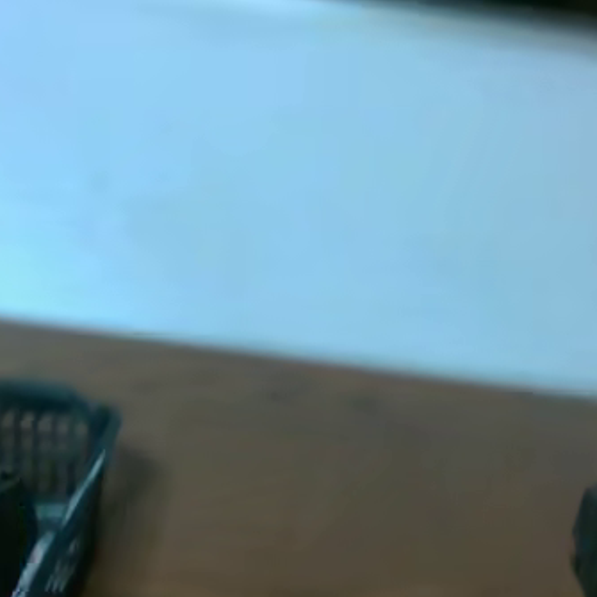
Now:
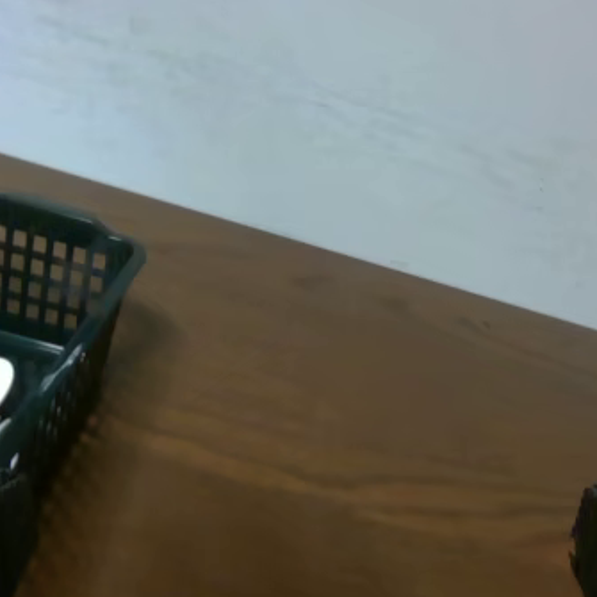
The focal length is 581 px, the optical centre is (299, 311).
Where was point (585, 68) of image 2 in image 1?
[497, 169]
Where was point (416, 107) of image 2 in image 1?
[355, 224]
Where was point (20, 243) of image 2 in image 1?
[9, 422]
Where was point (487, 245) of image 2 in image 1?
[444, 332]
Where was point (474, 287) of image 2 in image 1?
[441, 372]
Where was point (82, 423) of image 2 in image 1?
[82, 584]
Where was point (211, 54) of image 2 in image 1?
[165, 206]
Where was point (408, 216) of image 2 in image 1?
[367, 318]
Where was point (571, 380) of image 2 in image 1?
[542, 451]
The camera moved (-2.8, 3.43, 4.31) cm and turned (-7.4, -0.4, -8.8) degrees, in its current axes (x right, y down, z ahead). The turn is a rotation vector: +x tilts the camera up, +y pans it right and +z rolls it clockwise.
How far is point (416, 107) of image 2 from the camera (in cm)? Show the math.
In image 1: (355, 224)
Lens distortion: small
With the camera's turn undone = (355, 224) rotated by (7.4, 0.4, 8.8) degrees = (380, 156)
Disparity in y = 156 - 107 = 49 px
Pixels from centre = 156 - 311 = -155 px
Depth = (focal length * move down - pixels from centre * move ahead) / disparity = (581 * 3.43 - (-155) * 4.31) / 49 = (1992.83 - (-668.05)) / 49 = 2660.88 / 49 = 54.3 cm
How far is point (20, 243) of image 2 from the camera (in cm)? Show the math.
In image 1: (9, 422)
Lens distortion: small
With the camera's turn undone = (9, 422) rotated by (7.4, 0.4, 8.8) degrees = (10, 301)
Disparity in y = 301 - 243 = 58 px
Pixels from centre = 301 - 311 = -10 px
Depth = (focal length * move down - pixels from centre * move ahead) / disparity = (581 * 3.43 - (-10) * 4.31) / 58 = (1992.83 - (-43.1)) / 58 = 2035.93 / 58 = 35.1 cm
